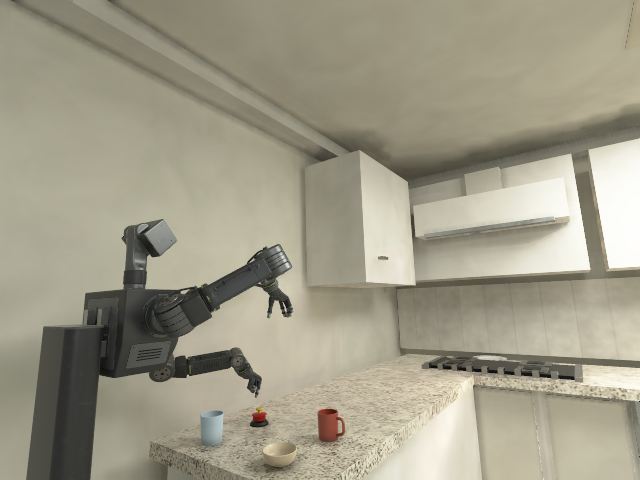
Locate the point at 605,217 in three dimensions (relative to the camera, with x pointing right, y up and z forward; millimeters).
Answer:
(1951, 154, 2400)

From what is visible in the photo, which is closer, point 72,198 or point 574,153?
point 72,198

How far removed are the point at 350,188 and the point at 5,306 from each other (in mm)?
1852

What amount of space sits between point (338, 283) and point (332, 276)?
0.068 metres

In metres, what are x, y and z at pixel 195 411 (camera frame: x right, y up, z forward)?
(-0.608, -0.837, 1.715)

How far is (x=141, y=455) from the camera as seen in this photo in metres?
1.489

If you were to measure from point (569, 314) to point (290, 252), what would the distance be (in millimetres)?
2290

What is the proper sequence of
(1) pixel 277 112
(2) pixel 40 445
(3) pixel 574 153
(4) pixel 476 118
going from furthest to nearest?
(3) pixel 574 153 > (4) pixel 476 118 > (1) pixel 277 112 > (2) pixel 40 445

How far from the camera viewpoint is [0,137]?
1245 mm

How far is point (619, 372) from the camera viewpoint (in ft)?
7.608

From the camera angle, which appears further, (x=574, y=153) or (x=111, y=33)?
(x=574, y=153)

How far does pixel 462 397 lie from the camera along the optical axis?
224.4cm

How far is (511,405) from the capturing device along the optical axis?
231.9 centimetres

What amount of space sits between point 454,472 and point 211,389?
1.415 meters

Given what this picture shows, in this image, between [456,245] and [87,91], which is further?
[456,245]

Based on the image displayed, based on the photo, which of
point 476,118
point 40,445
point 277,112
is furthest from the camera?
point 476,118

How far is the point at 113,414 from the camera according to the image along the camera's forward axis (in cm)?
142.3

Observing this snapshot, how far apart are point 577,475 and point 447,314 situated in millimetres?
1486

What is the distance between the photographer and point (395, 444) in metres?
1.354

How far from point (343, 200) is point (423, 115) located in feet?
2.641

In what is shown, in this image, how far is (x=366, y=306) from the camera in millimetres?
3215

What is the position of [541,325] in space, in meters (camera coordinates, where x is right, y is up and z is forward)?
(1.837, -0.709, 2.912)

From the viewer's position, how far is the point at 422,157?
313.4 centimetres
